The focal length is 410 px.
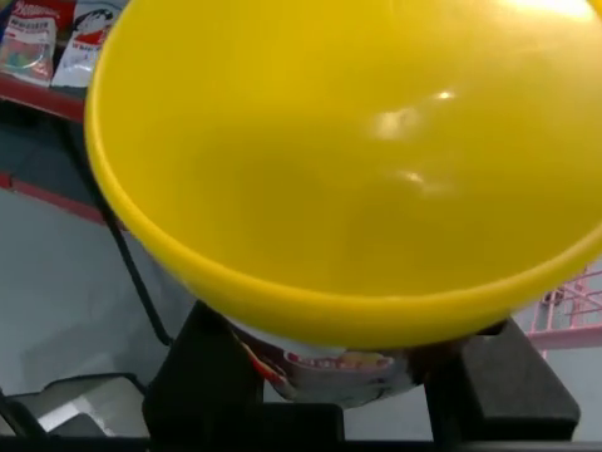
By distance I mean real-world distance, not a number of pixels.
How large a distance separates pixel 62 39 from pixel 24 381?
31.26 inches

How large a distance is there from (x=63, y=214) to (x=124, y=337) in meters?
0.407

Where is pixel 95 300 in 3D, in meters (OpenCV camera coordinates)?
(-0.532, 0.194, 1.071)

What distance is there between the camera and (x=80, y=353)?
40.22 inches

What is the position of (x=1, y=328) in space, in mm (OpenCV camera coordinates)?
(-760, 260, 1048)

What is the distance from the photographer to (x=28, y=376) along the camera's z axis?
1.002 meters

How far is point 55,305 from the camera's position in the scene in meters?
1.068

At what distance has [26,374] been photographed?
100.4 centimetres

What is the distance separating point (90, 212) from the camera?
110.5cm

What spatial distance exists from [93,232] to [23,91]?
487 mm

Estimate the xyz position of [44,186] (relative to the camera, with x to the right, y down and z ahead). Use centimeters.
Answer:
(-68.7, -10.6, 110.5)

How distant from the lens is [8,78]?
737mm

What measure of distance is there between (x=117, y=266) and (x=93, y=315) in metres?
0.136

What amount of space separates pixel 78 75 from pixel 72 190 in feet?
1.549

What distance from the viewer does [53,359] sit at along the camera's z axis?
101.7 centimetres

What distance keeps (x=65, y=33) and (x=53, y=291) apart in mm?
662

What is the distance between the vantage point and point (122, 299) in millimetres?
1072

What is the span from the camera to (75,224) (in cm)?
115.2
